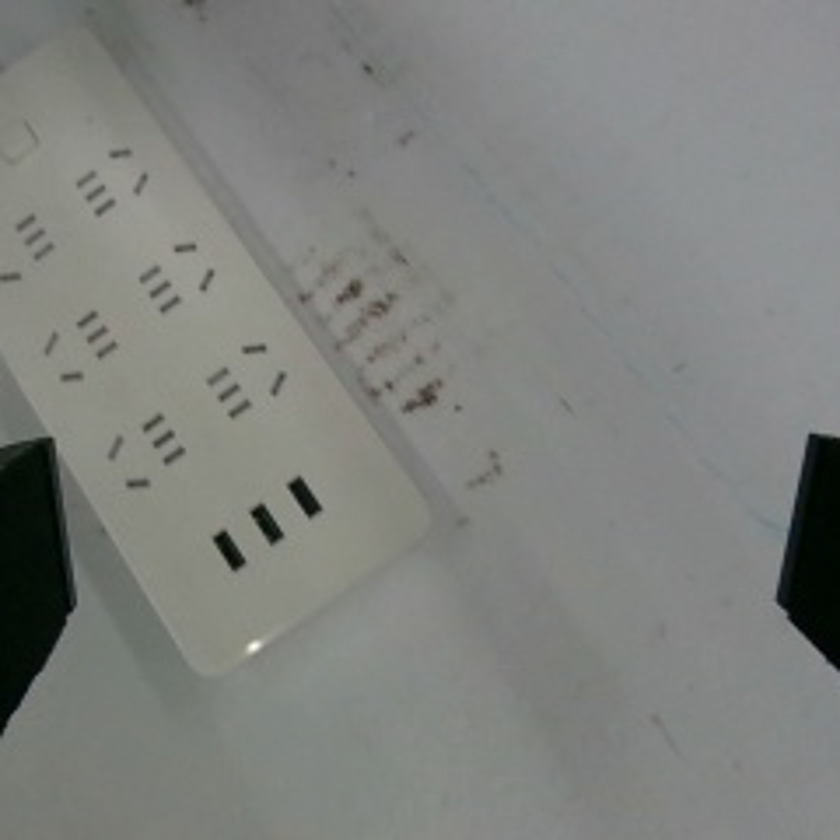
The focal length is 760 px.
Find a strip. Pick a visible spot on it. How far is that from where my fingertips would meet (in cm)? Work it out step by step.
Where the fingertips would meet: at (402, 463), depth: about 11.2 cm
Strip: at (159, 344), depth: about 24.3 cm
Ahead = object depth - fingertip depth = 24.3 - 11.2 = 13.1 cm
Right of the fingertips: about -6.7 cm
Down from the fingertips: about -3.0 cm
Distance = sqrt(ahead^2 + right^2 + down^2) = sqrt(13.1^2 + (-6.7)^2 + (-3.0)^2) = 15.0 cm
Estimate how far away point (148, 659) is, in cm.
25.6
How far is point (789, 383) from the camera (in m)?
0.24
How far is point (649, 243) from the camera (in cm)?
25.8
